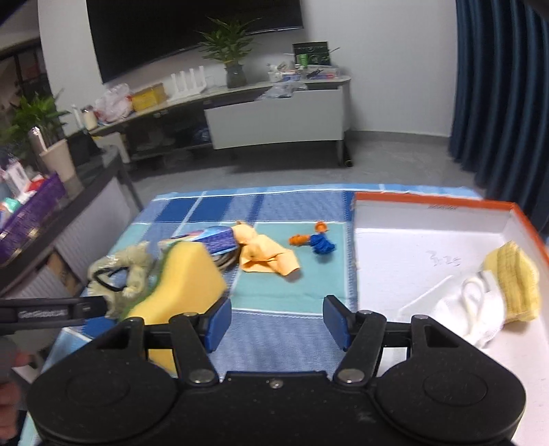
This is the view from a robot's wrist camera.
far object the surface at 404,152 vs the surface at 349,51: the surface at 404,152
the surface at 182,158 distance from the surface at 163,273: 145.9 centimeters
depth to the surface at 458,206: 23.7 centimeters
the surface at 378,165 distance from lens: 120.5 centimeters
